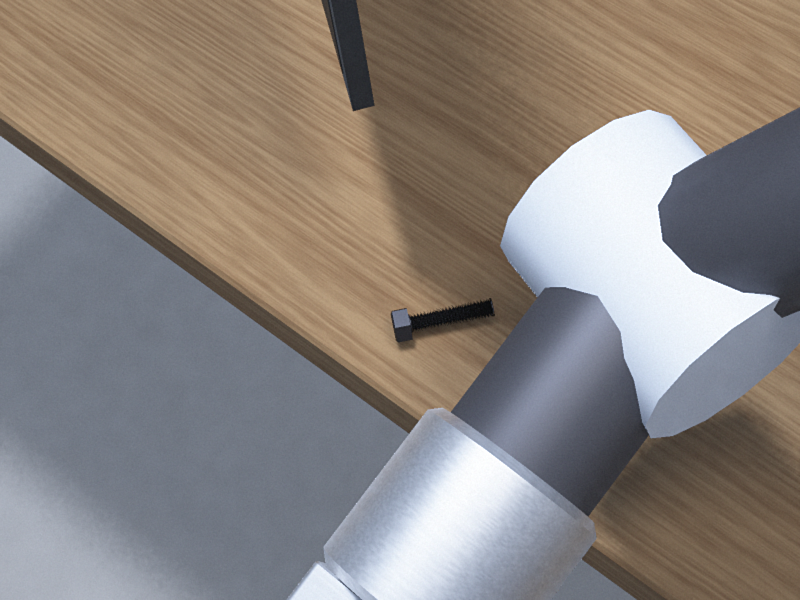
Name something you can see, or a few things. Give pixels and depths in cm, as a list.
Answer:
- bolt [437,317]: 60.5 cm

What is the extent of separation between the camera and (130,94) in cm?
67.6

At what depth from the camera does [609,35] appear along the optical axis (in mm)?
669

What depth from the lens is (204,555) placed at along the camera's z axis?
4.719ft

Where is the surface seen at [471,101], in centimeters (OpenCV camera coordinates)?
(3.1, -8.6, 65.9)

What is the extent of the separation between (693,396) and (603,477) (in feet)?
0.11

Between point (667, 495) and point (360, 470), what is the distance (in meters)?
0.90

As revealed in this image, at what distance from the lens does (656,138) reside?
435mm

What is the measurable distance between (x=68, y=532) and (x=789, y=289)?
1.16m

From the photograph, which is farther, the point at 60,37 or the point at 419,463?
the point at 60,37

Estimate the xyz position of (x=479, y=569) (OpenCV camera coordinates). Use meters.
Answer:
(0.021, 0.072, 0.409)

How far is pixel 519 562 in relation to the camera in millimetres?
412

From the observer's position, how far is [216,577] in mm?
1428

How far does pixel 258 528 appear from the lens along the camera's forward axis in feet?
4.74

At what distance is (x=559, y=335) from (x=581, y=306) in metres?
0.01

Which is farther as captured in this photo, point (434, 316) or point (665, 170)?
point (434, 316)

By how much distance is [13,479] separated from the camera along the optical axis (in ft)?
4.88

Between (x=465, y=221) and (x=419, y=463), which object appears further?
(x=465, y=221)
